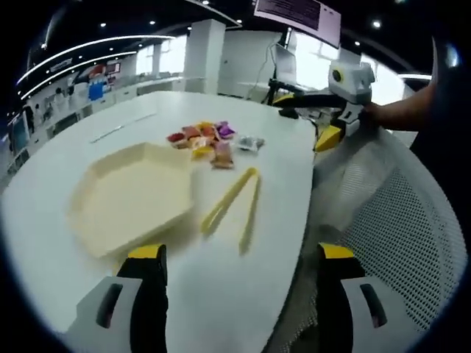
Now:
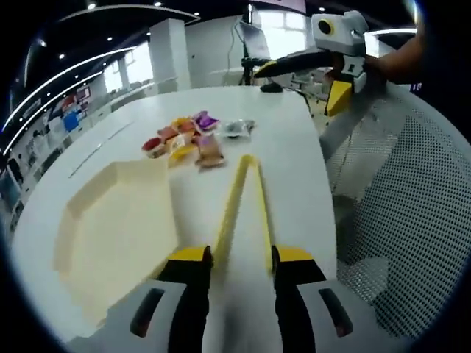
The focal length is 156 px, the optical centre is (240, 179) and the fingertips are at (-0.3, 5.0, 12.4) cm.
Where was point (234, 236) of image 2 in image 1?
[220, 223]
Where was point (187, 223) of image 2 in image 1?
[195, 204]
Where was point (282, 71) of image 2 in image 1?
[296, 105]
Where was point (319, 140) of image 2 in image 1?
[313, 169]
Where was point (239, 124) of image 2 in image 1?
[251, 140]
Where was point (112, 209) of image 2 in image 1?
[134, 178]
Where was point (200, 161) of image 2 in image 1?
[214, 161]
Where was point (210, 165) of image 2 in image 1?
[221, 166]
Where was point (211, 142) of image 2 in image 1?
[226, 149]
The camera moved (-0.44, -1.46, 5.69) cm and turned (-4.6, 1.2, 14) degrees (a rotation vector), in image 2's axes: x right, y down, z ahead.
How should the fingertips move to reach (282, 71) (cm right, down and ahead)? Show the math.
Match in image 1: (296, 105)
Lens distortion: too large to triangulate
Depth by eye ≈ 20.5 cm
Right of the camera ≈ 6.8 cm
Down from the camera ≈ -17.7 cm
Offset = (right, down, depth) − fingertips = (6.8, -17.7, 20.5) − (-0.3, 5.0, 12.4) = (7.1, -22.7, 8.1) cm
Between the fingers? no
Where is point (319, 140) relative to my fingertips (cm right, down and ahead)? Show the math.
Match in image 1: (313, 169)
Lens distortion: too large to triangulate
Depth by eye ≈ 25.9 cm
Right of the camera ≈ 14.6 cm
Down from the camera ≈ -7.2 cm
Offset = (right, down, depth) − fingertips = (14.6, -7.2, 25.9) − (-0.3, 5.0, 12.4) = (14.9, -12.2, 13.5) cm
Between the fingers? no
